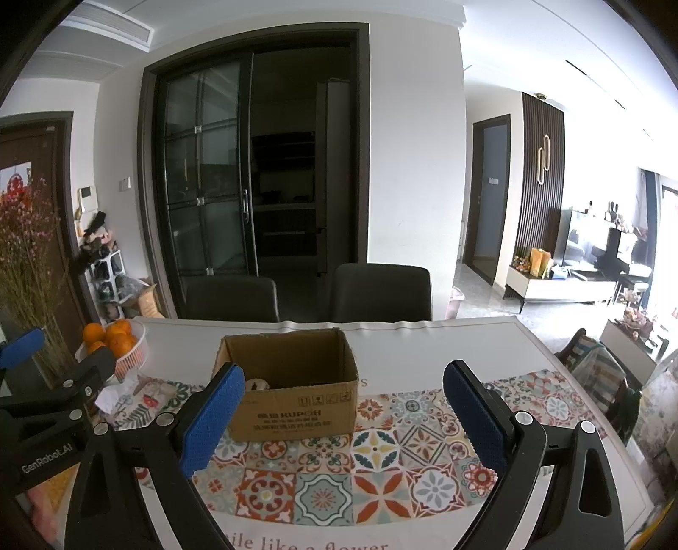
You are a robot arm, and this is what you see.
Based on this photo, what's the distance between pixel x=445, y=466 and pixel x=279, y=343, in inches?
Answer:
16 in
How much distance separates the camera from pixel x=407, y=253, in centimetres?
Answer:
160 cm
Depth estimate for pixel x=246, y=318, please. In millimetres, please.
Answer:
841 mm
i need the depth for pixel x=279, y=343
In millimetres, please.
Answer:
494 mm
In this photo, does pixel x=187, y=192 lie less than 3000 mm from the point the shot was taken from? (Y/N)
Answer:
Y
